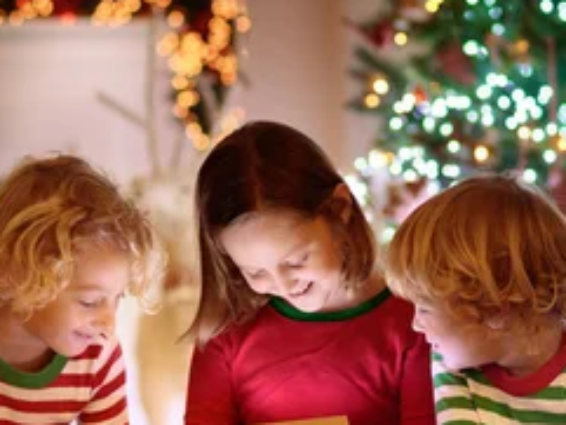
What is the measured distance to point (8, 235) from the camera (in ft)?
8.49

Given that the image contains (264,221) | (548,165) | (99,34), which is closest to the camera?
(264,221)

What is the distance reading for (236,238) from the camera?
8.54 ft

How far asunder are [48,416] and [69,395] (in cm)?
4

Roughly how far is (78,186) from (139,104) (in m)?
2.26

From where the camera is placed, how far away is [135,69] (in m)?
4.88

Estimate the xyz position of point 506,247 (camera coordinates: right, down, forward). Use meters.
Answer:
(0.27, 0.04, 2.42)

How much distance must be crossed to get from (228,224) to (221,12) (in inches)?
92.4

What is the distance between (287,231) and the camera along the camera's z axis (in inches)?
102

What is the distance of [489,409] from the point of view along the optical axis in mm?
2467

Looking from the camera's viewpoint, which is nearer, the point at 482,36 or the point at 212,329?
the point at 212,329

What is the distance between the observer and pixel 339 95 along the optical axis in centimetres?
512

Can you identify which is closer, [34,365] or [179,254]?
[34,365]

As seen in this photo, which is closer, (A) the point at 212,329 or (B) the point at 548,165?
(A) the point at 212,329

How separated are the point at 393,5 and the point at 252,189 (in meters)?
1.98

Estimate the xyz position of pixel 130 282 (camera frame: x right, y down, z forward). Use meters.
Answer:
(-0.20, 0.09, 2.65)

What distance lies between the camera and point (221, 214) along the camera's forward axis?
2615 mm

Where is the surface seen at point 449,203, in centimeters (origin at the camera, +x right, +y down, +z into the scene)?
(21, -1, 247)

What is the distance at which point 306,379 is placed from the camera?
267 cm

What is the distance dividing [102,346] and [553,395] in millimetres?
643

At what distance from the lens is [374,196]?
4672 millimetres

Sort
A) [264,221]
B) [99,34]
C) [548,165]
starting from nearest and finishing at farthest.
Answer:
[264,221] < [548,165] < [99,34]

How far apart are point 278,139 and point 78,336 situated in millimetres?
369
